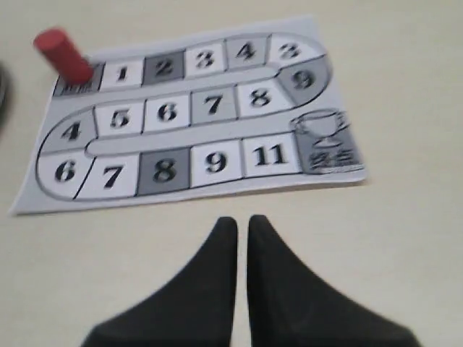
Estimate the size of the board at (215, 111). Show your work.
True size ~ 29.5 cm
Opposite edges: (40, 130), (340, 98)
Apparent size = sqrt((340 - 40)**2 + (130 - 98)**2) = 302 px
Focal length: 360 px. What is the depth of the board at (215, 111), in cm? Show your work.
Depth = focal length * true size / apparent size = 360 * 29.5 / 302 = 35.2 cm
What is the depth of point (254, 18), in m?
0.417
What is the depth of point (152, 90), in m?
0.372
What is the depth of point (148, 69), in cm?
39.1
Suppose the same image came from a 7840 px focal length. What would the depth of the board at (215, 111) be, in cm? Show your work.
Depth = focal length * true size / apparent size = 7840 * 29.5 / 302 = 765.8 cm
